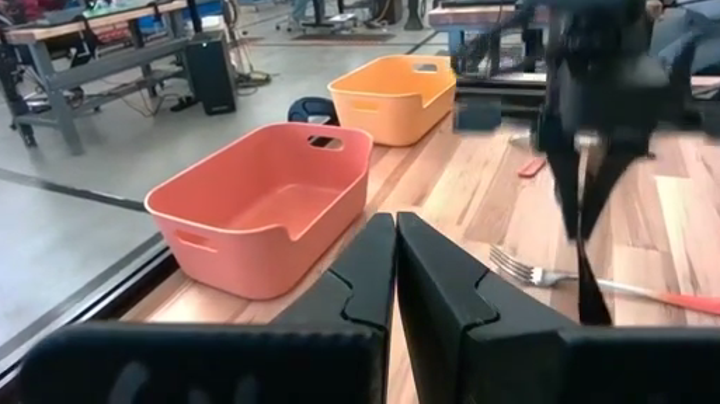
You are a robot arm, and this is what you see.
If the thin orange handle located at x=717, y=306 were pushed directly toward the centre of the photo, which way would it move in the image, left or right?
Left
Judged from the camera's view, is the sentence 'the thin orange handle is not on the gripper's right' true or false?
False
